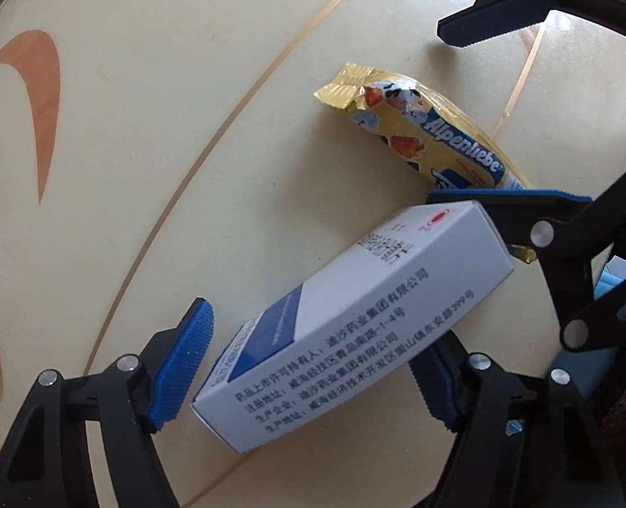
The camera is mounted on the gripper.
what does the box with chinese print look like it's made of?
It looks like thin printed cardboard.
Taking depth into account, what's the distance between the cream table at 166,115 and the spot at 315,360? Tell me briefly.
Around 12.1 cm, point to point.
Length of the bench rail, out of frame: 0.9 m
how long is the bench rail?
The bench rail is given as 0.9 m long.
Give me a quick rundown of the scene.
A white box with a blue panel and Chinese text sits among black gripper fingers with blue pads. Behind it is a gold Alpenliebe wrapper, partly hidden by one of the fingers. Everything is over a smooth cream surface with thin brown curved lines.
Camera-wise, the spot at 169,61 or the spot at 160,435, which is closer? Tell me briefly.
The spot at 169,61.
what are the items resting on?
smooth cream surface with brown curved lines
